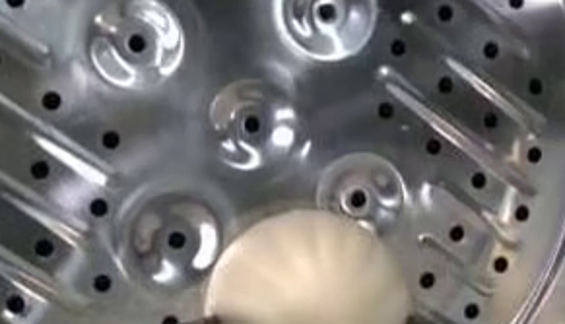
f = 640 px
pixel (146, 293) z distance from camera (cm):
23.7
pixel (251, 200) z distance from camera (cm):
23.9
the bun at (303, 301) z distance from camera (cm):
23.1
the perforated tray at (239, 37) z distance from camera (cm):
23.5
